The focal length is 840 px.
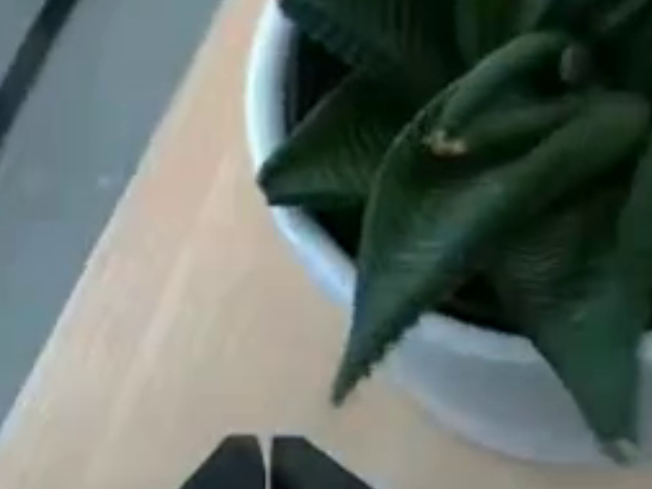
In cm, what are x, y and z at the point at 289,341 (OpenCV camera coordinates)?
(-0.8, 2.0, 16.9)

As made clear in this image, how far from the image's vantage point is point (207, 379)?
0.17 metres

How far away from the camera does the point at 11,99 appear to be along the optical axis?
149.4cm

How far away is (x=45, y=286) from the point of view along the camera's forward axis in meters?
1.33

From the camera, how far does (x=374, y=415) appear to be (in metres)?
0.17

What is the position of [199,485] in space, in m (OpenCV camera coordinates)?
(-0.013, 0.025, 0.086)

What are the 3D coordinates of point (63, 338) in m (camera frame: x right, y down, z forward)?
(-0.059, 0.021, 0.181)

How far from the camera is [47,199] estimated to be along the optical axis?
1.39 m

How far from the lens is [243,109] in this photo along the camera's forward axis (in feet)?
0.64

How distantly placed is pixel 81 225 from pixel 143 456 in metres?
1.25

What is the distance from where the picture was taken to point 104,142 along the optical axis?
1.40m

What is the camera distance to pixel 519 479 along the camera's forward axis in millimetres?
157

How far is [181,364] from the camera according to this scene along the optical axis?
173mm
